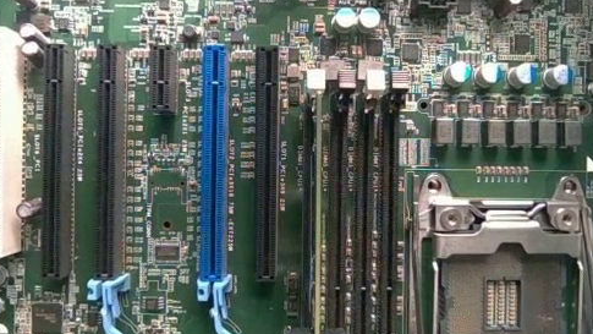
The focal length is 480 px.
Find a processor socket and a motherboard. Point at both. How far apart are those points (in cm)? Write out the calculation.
Processor socket: pixel (504, 288), depth ≈ 19.3 cm
Motherboard: pixel (174, 214), depth ≈ 19.3 cm
Gap across the image ≈ 13.6 cm
Depth gap = 19.3 - 19.3 = 0.0 cm
Distance = √(gap across the image² + depth gap²) = √(13.6² + 0.0²) = 13.6 cm
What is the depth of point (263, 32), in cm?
19.5
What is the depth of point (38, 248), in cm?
19.2
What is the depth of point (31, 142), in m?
0.191
